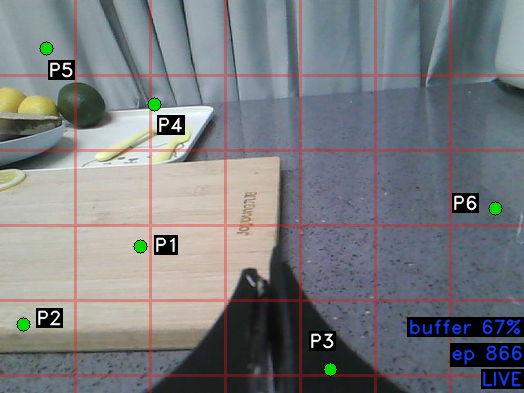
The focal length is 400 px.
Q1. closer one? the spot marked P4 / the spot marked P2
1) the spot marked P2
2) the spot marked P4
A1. 1) the spot marked P2

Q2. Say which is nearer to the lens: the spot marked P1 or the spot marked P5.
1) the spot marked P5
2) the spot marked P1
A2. 2) the spot marked P1

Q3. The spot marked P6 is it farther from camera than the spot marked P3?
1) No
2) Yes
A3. 2) Yes

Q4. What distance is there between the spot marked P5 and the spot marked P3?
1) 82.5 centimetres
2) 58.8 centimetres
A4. 1) 82.5 centimetres

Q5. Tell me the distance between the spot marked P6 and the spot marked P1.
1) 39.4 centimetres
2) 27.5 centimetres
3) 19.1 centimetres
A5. 2) 27.5 centimetres

